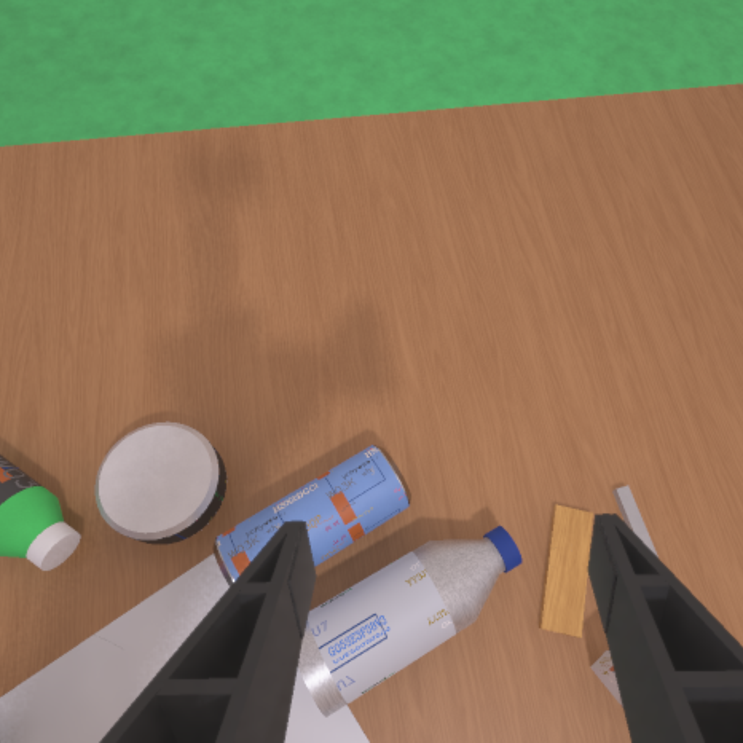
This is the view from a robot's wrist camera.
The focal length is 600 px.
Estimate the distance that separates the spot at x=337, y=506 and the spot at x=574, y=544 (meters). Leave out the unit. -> 0.19
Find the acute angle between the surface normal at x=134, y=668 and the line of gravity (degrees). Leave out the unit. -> 0
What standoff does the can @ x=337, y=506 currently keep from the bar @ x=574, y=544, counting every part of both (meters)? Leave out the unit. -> 0.11
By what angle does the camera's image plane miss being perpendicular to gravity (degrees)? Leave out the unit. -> 23
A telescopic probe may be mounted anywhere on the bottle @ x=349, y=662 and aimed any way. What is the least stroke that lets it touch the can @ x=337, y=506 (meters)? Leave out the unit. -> 0.02
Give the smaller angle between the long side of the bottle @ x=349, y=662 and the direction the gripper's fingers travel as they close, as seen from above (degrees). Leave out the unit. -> 29
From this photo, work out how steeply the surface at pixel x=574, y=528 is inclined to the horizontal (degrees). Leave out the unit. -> 0
